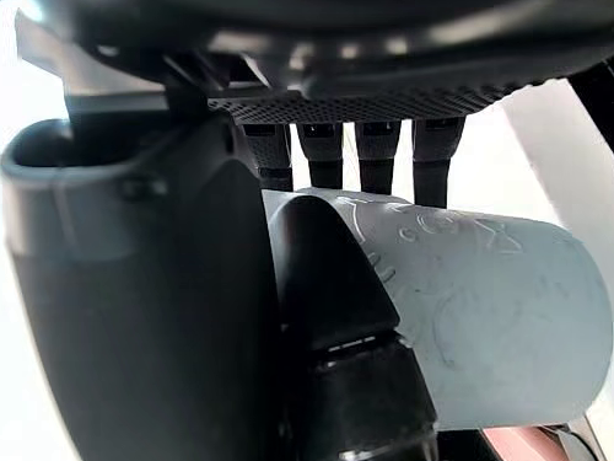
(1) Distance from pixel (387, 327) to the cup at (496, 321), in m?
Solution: around 0.040 meters
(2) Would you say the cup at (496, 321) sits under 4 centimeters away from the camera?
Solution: no
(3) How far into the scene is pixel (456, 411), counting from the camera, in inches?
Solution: around 3.3 inches
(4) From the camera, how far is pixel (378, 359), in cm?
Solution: around 6.0 centimeters
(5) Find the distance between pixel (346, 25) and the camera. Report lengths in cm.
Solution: around 4.4 centimeters
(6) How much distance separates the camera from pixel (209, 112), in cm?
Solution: around 5.3 centimeters
